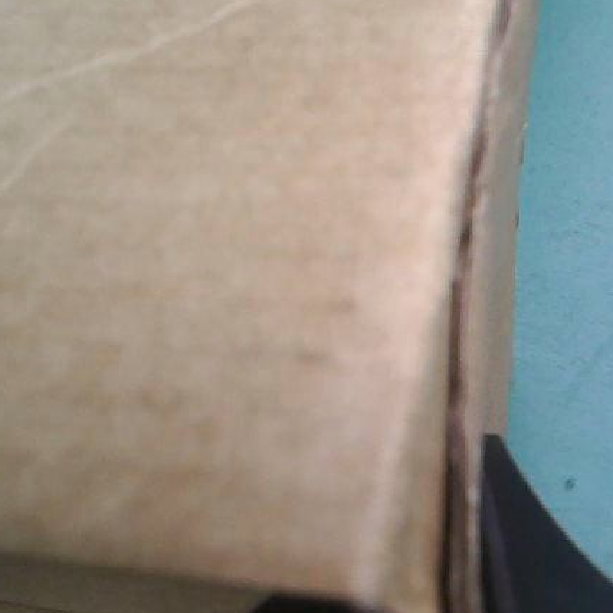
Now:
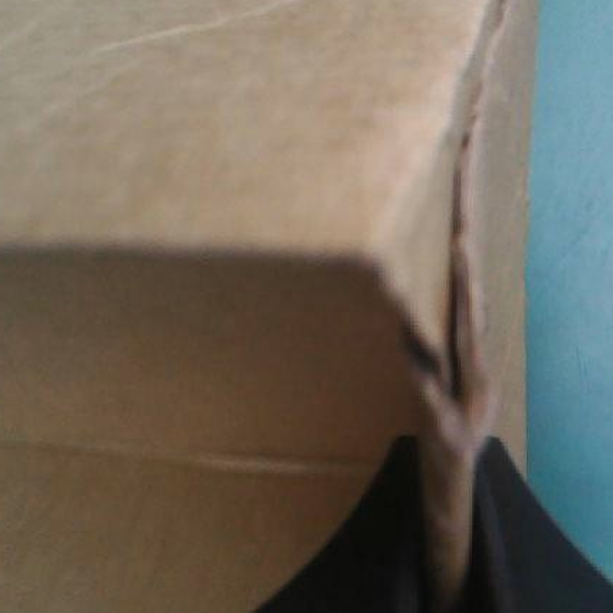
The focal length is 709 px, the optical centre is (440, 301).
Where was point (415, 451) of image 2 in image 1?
on the gripper
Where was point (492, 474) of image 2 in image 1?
on the gripper
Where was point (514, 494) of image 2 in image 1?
on the gripper
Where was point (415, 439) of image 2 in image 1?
on the gripper
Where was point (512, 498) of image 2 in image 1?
on the gripper
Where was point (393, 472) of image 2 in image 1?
on the gripper
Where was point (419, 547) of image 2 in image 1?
on the gripper
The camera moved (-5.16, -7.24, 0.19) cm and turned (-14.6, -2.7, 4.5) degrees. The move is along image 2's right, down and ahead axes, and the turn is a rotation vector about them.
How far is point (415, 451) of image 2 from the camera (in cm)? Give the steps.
Same point in image 1: it moves with the camera, so can't triangulate
Depth ≈ 11.1 cm
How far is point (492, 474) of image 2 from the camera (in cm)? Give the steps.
Same point in image 1: it moves with the camera, so can't triangulate
Depth ≈ 10.3 cm
